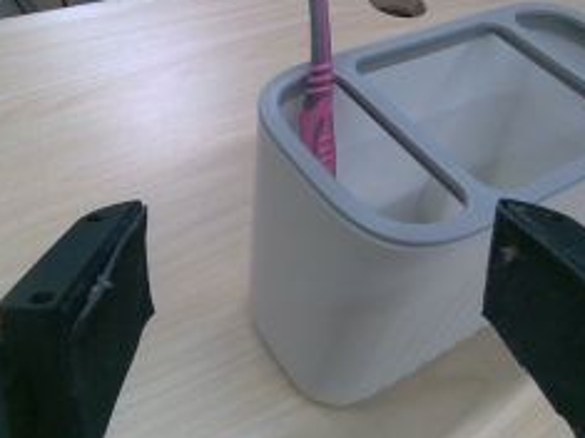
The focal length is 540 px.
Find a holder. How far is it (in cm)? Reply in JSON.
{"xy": [434, 240], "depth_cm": 13.1}
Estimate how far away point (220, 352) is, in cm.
22.6
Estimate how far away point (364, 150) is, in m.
0.186
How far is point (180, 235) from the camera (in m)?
0.265
